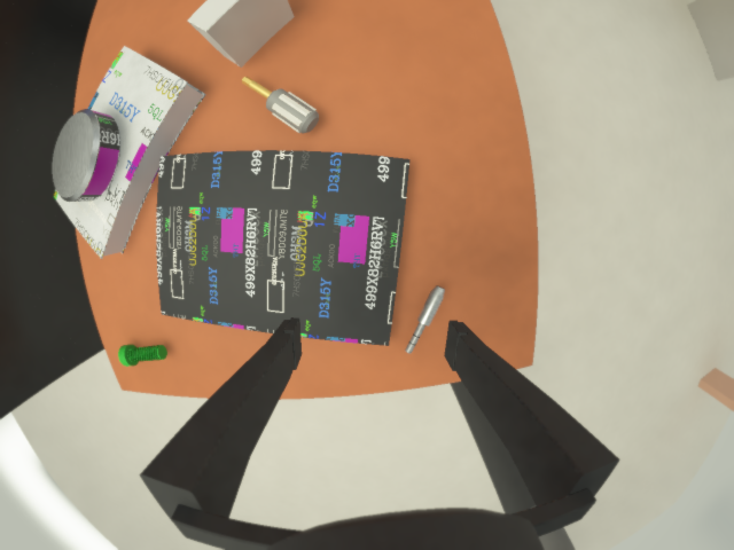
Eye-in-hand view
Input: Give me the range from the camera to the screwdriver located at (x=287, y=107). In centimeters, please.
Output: 18.8
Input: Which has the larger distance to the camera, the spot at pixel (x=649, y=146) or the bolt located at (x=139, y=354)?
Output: spot at pixel (x=649, y=146)
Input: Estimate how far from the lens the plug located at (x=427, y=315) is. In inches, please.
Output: 9.1
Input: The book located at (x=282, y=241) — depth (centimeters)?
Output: 21.7
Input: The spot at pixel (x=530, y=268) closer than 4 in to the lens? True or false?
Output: False
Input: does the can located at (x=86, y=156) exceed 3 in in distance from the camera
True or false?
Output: True
